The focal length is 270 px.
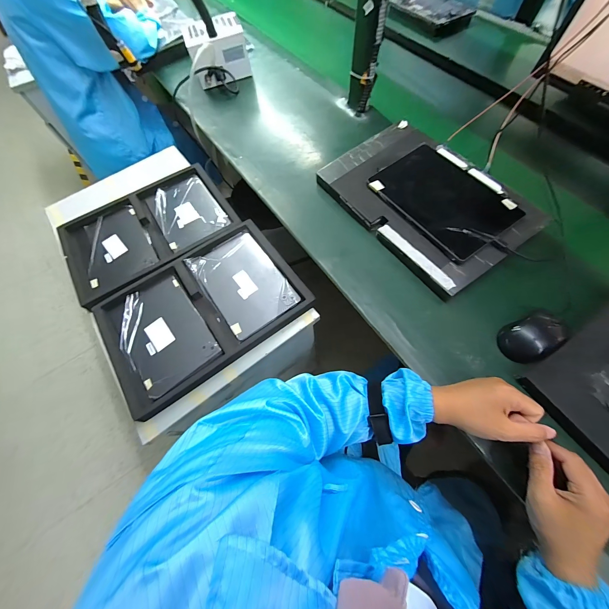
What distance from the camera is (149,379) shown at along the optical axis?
0.55 meters

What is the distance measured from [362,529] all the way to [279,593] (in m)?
0.15

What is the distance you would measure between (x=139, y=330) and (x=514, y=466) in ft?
2.35

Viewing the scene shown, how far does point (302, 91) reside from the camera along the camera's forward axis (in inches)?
30.28

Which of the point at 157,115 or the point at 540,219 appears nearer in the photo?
the point at 540,219

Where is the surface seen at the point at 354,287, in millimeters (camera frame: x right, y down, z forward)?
(94, -33, 501)

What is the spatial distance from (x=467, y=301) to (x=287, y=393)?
1.140ft

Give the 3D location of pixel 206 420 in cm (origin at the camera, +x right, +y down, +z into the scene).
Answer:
(-11.0, 13.0, 30.1)

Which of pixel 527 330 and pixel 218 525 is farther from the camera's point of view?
pixel 527 330

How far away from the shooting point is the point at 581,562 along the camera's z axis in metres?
0.29

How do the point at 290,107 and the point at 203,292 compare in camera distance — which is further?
the point at 290,107

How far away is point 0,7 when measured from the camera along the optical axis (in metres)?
0.70

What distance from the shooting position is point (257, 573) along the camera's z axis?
0.462ft

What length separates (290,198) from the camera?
0.61 m

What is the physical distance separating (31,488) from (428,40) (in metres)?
2.08

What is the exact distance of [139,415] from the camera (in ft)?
1.70

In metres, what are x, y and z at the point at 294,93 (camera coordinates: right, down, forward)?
(-0.029, -0.609, 0.773)

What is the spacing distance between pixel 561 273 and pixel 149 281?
2.796ft

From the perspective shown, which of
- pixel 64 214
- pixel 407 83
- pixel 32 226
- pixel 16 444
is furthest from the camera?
pixel 32 226

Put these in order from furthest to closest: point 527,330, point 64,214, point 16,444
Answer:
point 16,444 → point 64,214 → point 527,330

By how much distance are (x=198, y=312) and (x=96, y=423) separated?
889 millimetres

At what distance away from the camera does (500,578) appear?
0.36 m

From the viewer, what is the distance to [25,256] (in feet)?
4.65
